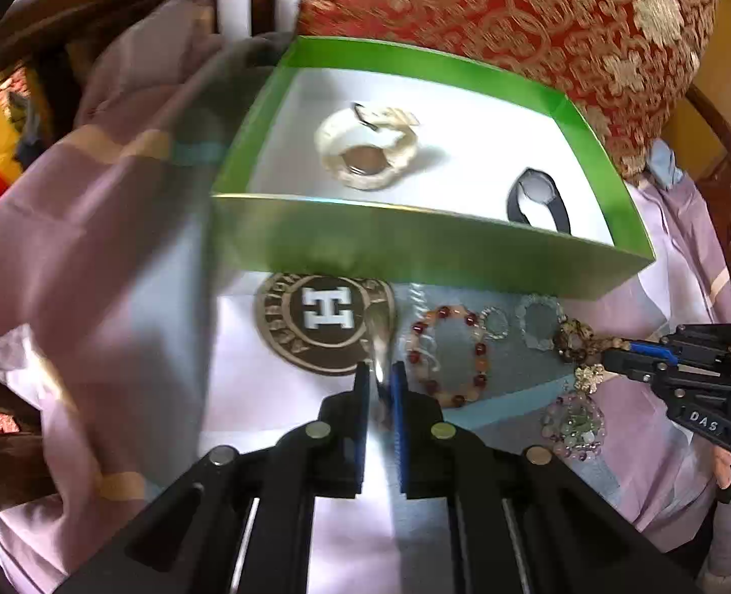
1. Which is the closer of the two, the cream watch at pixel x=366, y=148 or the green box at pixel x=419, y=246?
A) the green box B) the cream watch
A)
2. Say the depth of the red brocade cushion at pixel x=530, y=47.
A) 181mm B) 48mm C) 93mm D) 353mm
A)
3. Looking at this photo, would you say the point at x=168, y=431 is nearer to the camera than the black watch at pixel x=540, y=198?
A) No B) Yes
B)
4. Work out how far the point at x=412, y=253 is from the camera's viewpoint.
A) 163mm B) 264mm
A)
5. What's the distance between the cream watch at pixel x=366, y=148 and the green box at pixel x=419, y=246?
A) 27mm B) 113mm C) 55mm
B)
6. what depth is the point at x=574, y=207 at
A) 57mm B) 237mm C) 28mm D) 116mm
B)
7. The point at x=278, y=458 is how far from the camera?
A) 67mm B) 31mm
A)
